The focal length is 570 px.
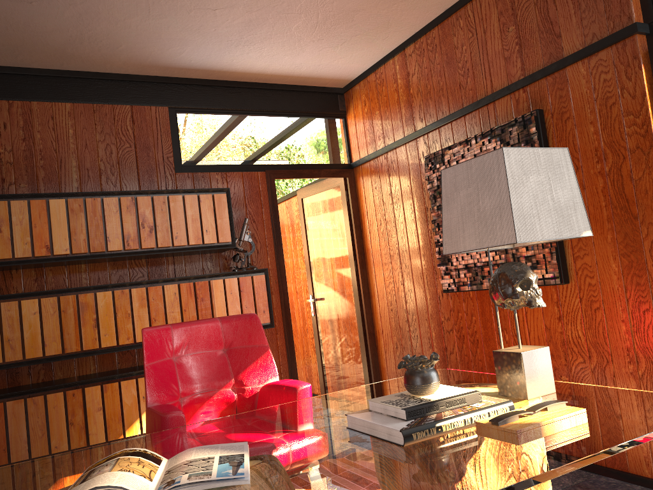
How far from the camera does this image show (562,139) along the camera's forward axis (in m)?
2.73

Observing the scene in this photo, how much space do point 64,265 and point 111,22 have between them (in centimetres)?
144

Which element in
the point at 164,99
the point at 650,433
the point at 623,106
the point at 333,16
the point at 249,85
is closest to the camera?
the point at 650,433

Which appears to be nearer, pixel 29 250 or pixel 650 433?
pixel 650 433

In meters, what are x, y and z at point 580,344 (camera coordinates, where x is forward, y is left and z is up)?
(2.73, -1.23, -0.48)

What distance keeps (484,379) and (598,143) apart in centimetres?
127

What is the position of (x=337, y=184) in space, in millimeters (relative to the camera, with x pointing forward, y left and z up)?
(4551, -85, 485)

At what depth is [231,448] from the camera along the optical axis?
1.47m

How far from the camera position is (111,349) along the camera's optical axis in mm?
3217

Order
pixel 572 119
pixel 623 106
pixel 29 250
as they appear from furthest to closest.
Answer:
pixel 29 250 → pixel 572 119 → pixel 623 106

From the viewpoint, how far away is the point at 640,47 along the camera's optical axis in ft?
7.80

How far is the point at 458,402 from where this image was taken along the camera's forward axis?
151cm

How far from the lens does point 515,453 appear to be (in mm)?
1212

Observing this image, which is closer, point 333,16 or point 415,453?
point 415,453

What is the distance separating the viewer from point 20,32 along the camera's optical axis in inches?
119

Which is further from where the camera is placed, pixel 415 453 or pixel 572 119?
pixel 572 119

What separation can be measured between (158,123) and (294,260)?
219 cm

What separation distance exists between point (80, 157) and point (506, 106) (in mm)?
2562

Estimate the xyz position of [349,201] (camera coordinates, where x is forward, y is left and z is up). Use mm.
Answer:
(4487, -180, 347)

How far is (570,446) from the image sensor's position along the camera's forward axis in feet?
4.00

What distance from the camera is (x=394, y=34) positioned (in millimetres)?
3606

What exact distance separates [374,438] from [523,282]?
2.16 ft

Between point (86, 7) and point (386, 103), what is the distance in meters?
2.01
